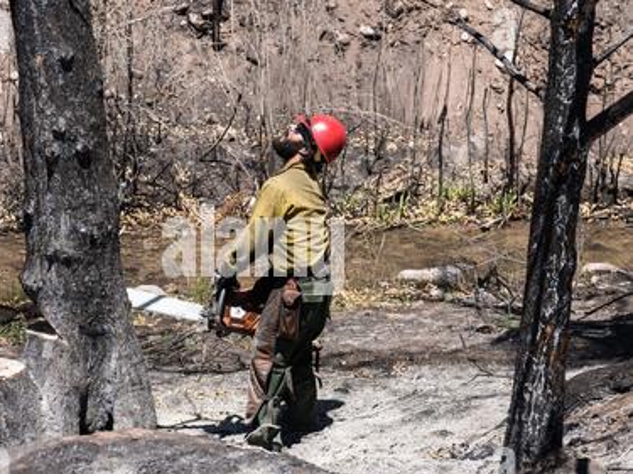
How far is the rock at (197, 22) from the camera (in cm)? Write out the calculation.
Edges: (187, 13), (210, 31)
Physical size ≈ 31.9 cm
Size in the image = √((210 - 187)² + (31 - 13)²) = 29 px
Focal length ≈ 2090 px
Distance from the camera = focal length · physical size / size in the image = 2090 · 31.9 / 29 = 2299.0 cm
